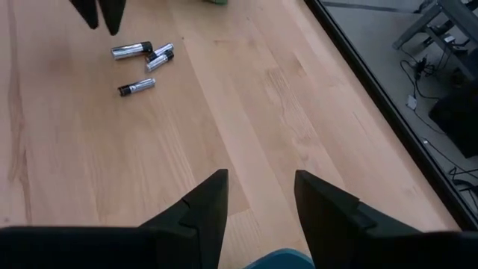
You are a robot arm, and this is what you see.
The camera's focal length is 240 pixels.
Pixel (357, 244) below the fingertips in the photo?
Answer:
Yes.
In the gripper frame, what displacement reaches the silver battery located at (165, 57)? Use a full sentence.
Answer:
The TCP reaches the silver battery located at (165, 57) after a tool-frame translation of 11.0 cm to the left, 4.2 cm up and 23.5 cm forward.
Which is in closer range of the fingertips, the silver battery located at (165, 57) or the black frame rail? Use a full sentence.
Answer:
Between the silver battery located at (165, 57) and the black frame rail, the closer to the fingers is the silver battery.
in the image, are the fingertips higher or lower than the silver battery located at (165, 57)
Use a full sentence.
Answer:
The fingertips are lower in the image.
